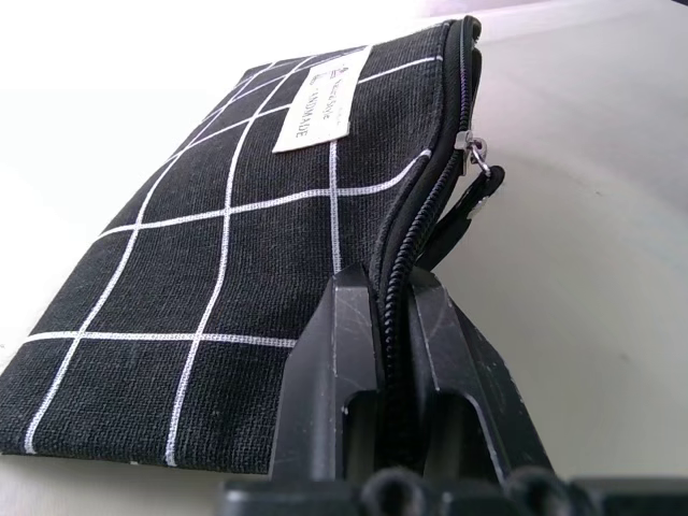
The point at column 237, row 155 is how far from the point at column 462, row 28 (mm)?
I get 83 mm.
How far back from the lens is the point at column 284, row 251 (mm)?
Close to 117 mm.
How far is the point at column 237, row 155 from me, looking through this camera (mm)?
Maybe 144 mm.
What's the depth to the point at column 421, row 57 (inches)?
Depth: 5.2 in.
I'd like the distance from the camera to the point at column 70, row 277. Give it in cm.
I'd say 13.8 cm.
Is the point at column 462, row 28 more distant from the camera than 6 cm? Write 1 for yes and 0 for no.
1
